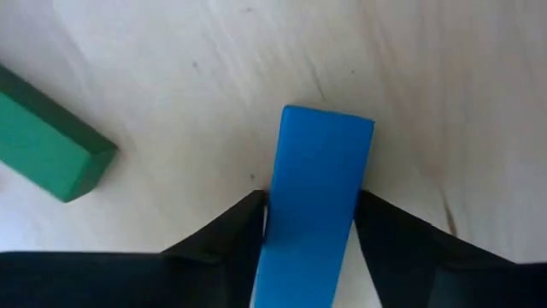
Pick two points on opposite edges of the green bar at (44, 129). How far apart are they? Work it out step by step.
True size: about 2.5 cm
Endpoints: (16, 170), (61, 107)
Apparent size = sqrt((61 - 16)^2 + (170 - 107)^2) = 77 px
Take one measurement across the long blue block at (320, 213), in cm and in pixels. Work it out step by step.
True size: about 2.7 cm
Endpoints: (269, 205), (352, 219)
Apparent size = sqrt((352 - 269)^2 + (219 - 205)^2) = 84 px
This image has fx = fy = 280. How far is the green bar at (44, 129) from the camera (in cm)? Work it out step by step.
Distance = focal length * true size / apparent size = 280 * 2.5 / 77 = 9.1 cm
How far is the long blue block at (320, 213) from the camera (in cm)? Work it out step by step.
Distance = focal length * true size / apparent size = 280 * 2.7 / 84 = 9.0 cm
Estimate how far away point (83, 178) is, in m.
0.094
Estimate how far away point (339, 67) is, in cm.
9.0
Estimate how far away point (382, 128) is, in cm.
9.4
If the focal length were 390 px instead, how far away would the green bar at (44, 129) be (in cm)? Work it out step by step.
Distance = focal length * true size / apparent size = 390 * 2.5 / 77 = 12.7 cm
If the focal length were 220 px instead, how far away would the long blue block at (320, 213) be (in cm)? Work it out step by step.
Distance = focal length * true size / apparent size = 220 * 2.7 / 84 = 7.1 cm
